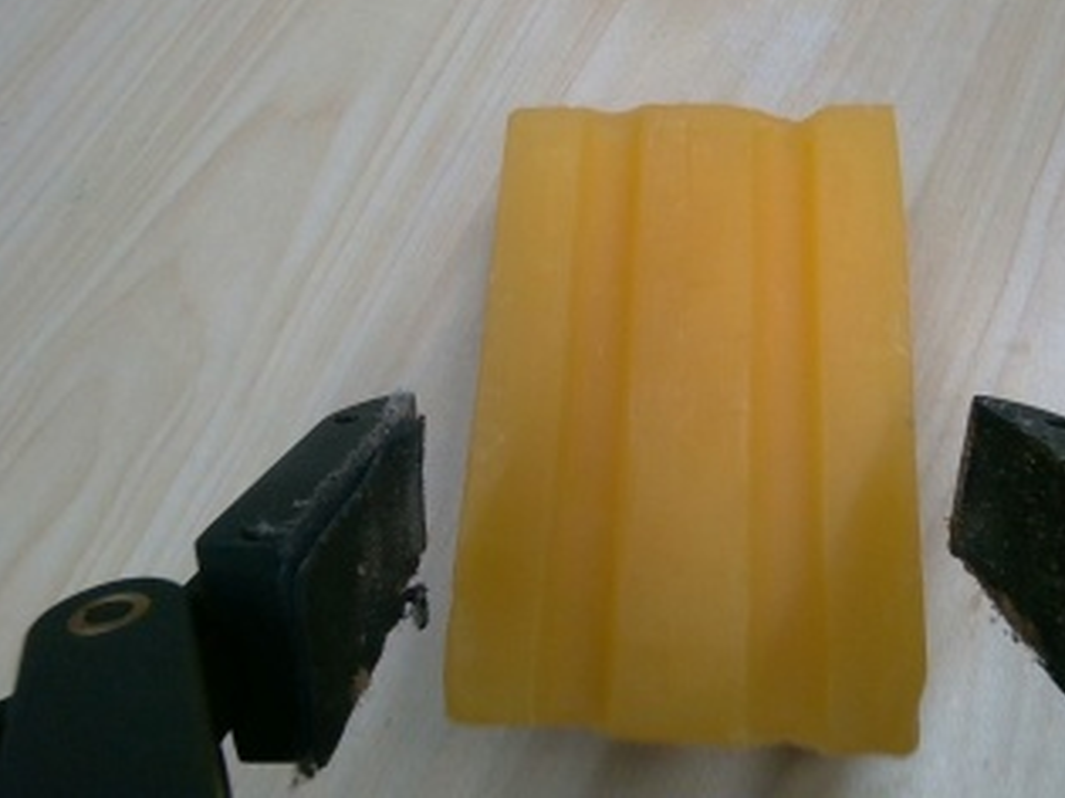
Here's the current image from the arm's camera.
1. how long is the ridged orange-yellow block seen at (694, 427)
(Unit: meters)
0.104 m.
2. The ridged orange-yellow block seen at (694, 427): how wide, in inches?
Something like 2.7 in.
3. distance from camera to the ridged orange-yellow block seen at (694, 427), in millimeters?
The ridged orange-yellow block seen at (694, 427) sits about 114 mm away.
